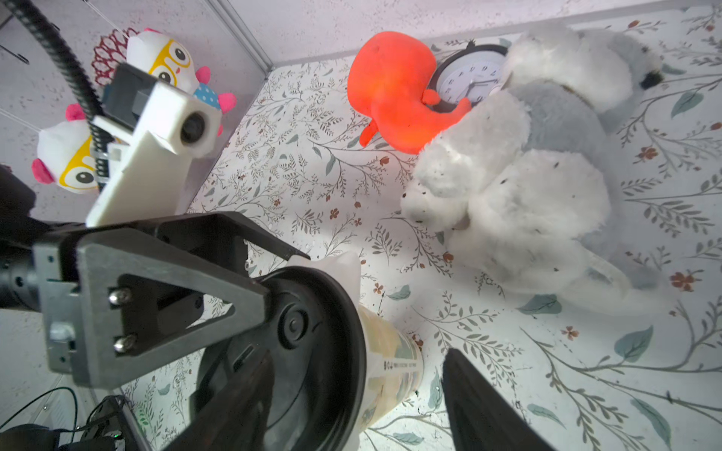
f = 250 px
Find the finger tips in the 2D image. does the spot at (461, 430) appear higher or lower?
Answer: Lower.
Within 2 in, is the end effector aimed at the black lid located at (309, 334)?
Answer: Yes.
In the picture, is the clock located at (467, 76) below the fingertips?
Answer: No.
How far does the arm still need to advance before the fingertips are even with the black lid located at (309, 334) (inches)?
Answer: 0.6 in.
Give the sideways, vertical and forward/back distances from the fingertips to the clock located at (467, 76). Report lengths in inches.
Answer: Right: 5.7 in; up: 3.9 in; forward: 12.7 in.
